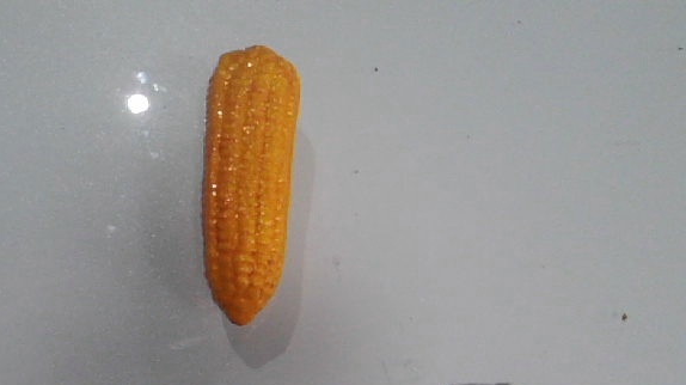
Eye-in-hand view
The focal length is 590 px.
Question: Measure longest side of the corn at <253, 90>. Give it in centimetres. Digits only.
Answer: 13.5

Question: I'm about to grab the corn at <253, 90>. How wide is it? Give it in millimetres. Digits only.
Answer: 41

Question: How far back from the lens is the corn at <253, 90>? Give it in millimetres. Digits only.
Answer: 280

